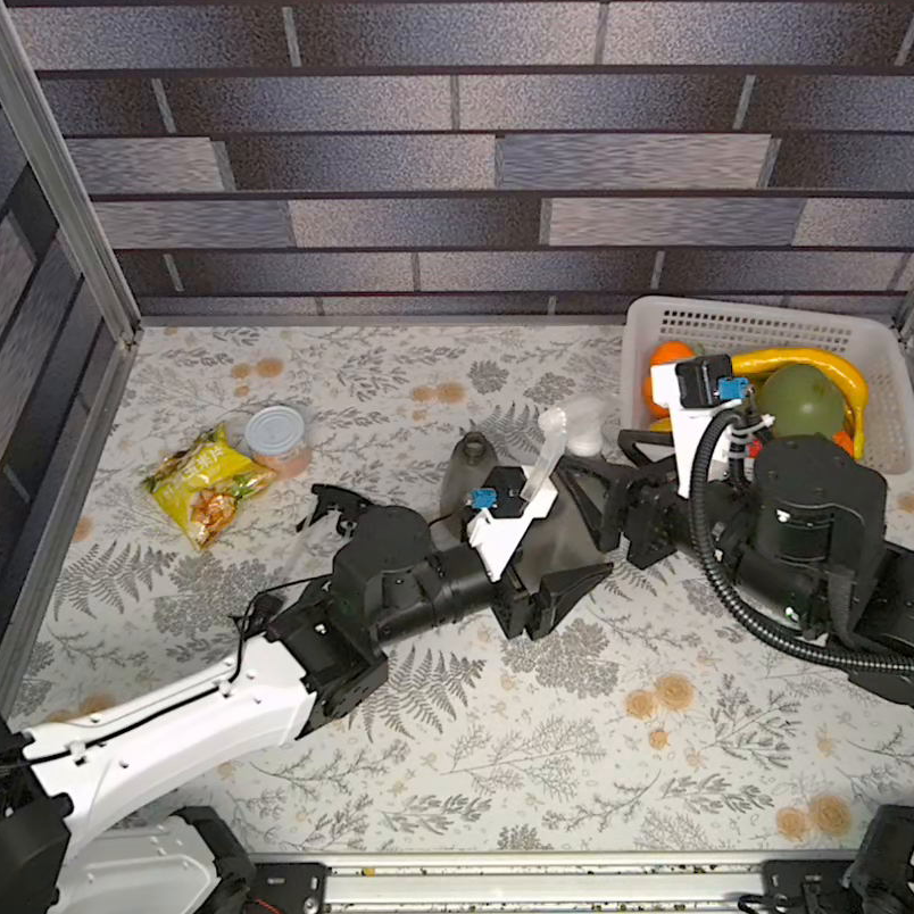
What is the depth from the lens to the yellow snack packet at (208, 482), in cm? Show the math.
Edge pixels: (172, 514), (243, 451)
True size: about 11.0 cm
Size in pixels = sqrt((243 - 172)^2 + (514 - 451)^2) = 95 px
Focal length: about 820 px
Depth = focal length * true size / size in pixels = 820 * 11.0 / 95 = 94.9 cm
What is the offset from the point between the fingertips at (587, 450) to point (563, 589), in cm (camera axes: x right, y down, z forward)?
-1.9, 10.9, -0.2
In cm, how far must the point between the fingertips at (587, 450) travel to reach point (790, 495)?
20.8
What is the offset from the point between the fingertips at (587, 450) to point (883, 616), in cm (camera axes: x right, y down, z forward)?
14.8, 8.4, -17.4
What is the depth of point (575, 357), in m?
1.202
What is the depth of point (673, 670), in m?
0.904
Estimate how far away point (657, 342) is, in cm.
114.0
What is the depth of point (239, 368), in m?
1.184
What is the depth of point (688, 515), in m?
0.556
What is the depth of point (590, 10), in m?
0.930
